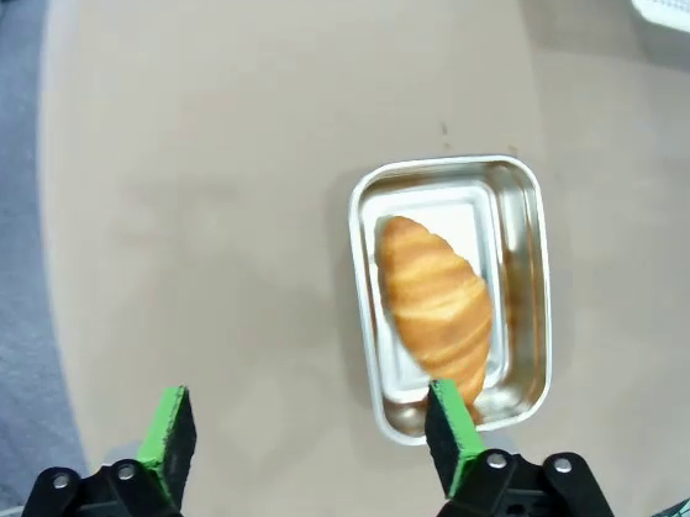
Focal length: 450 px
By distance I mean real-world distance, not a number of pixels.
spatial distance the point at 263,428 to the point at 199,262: 0.140 metres.
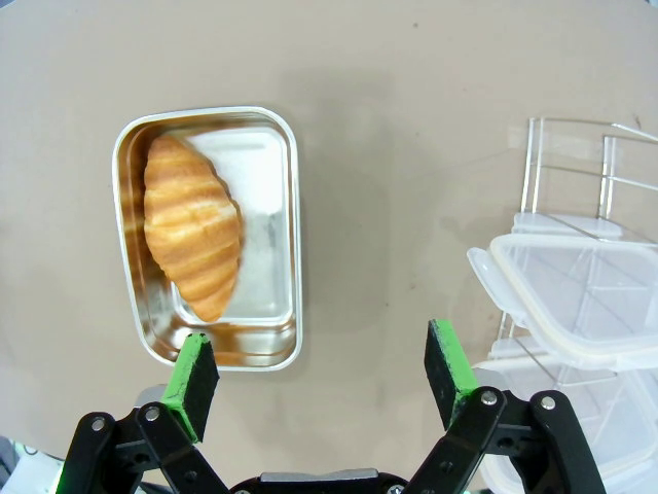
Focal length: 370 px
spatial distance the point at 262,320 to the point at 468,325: 0.179 metres.
